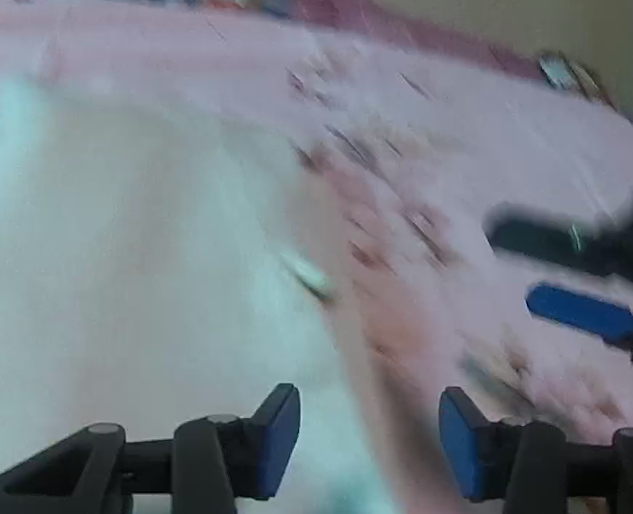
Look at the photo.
1. Give me the range from the camera to the pale cream garment @ (123,285). Use a full sentence.
From the viewpoint of this photo, the pale cream garment @ (123,285) is 26.6 cm away.
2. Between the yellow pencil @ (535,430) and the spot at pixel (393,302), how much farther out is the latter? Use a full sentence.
I can't tell, because I don't see any yellow pencil.
3. how far between the spot at pixel (527,97) and the pink floral bedsheet @ (458,125)
Use a full sentence.
The distance separating the spot at pixel (527,97) and the pink floral bedsheet @ (458,125) is roughly 24.1 cm.
4. Work out how far the spot at pixel (416,118) is from the spot at pixel (300,141). Use a full sentence.
distance from the spot at pixel (416,118) to the spot at pixel (300,141) is roughly 16.3 cm
